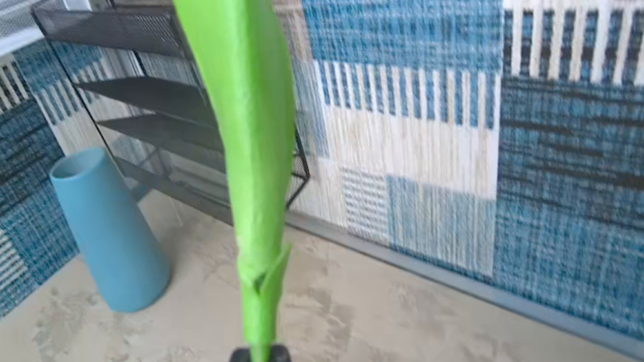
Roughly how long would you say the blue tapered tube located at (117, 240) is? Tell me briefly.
It measures roughly 22.3 cm.

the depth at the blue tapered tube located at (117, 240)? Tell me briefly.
Depth: 56.4 cm.

